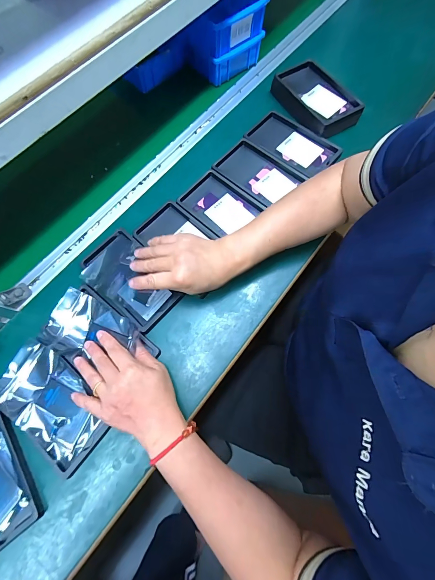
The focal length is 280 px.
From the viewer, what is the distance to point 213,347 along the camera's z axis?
0.422 m

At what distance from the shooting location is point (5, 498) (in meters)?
0.362

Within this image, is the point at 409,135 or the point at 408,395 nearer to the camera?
the point at 408,395

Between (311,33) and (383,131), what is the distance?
0.361 m

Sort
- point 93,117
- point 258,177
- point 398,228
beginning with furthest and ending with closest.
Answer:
point 93,117
point 258,177
point 398,228

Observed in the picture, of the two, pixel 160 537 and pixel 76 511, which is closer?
pixel 76 511

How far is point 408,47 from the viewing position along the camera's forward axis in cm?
67.2

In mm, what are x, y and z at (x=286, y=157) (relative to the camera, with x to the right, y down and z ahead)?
(127, -252, 512)

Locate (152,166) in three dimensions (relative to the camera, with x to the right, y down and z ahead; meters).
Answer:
(-0.127, -0.240, 0.505)

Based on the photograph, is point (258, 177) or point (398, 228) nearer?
point (398, 228)

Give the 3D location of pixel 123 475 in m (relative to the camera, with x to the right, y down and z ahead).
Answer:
(-0.120, 0.225, 0.378)

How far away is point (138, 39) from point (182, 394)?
0.468 metres

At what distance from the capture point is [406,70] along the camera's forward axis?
0.713 m

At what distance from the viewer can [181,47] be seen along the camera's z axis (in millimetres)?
476

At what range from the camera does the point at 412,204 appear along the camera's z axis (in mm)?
241

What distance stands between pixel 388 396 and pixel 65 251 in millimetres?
471

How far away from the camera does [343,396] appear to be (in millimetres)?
270

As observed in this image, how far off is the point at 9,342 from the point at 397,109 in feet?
3.545

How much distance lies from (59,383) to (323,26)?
931 millimetres

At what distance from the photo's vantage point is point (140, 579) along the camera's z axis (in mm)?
663

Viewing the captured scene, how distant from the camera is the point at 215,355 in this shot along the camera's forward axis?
419 mm

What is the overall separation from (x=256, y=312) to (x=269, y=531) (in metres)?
0.233

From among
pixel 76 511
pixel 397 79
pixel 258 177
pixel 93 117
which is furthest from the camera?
pixel 397 79
